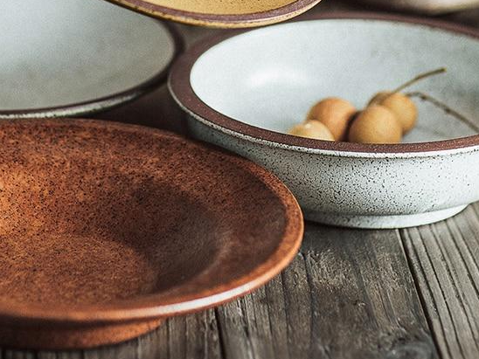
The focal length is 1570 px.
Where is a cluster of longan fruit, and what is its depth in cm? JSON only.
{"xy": [368, 119], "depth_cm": 78.0}
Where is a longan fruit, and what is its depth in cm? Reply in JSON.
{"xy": [375, 126], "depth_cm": 77.6}
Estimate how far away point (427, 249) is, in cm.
74.6
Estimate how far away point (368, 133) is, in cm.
77.4
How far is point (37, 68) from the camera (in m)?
0.922
